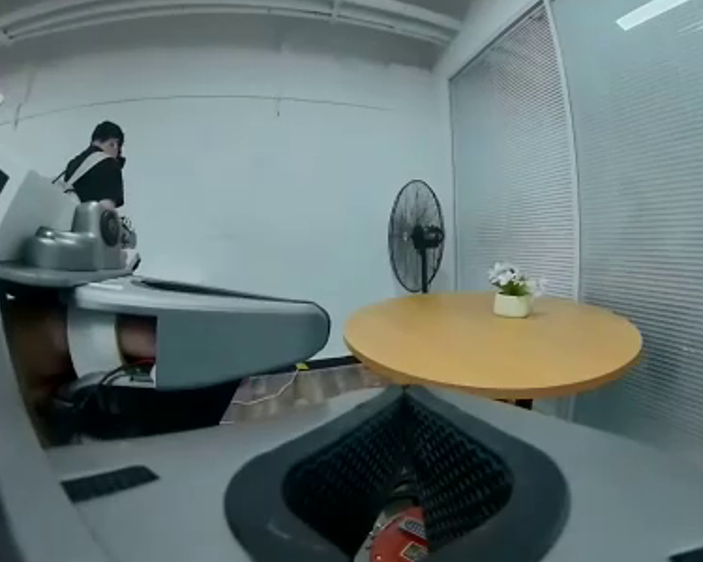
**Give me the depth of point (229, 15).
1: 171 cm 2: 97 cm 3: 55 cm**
1: 171 cm

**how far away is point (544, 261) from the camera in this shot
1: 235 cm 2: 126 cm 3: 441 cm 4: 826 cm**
2: 126 cm

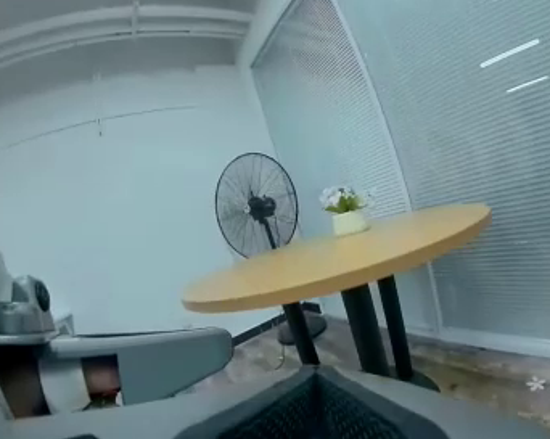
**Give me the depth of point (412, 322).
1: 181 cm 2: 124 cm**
2: 124 cm

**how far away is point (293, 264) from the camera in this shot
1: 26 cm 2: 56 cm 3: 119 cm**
2: 56 cm

